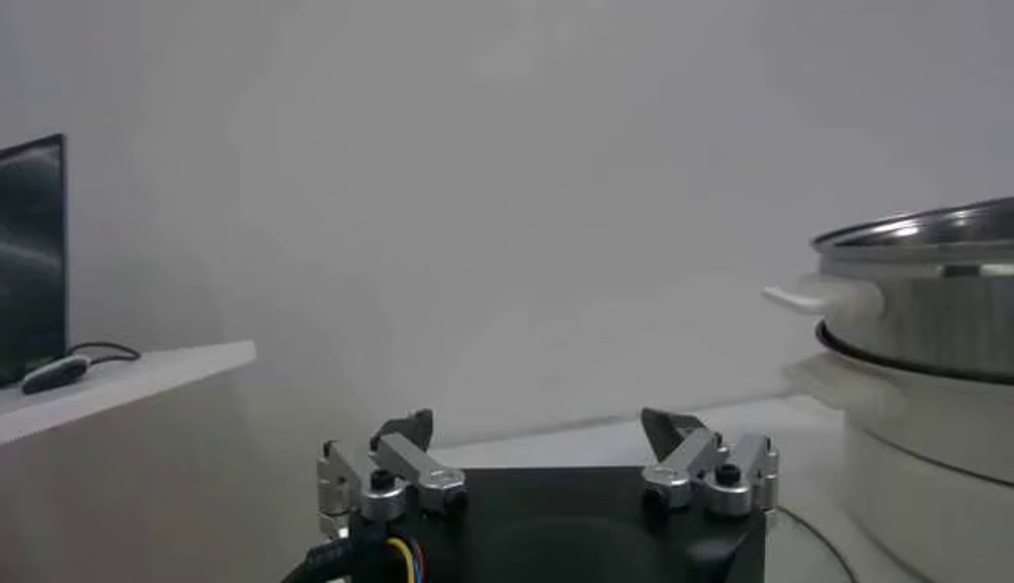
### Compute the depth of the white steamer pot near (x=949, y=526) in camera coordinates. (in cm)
Somewhere near 29 centimetres.

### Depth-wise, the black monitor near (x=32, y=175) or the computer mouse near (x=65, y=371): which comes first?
The computer mouse is closer.

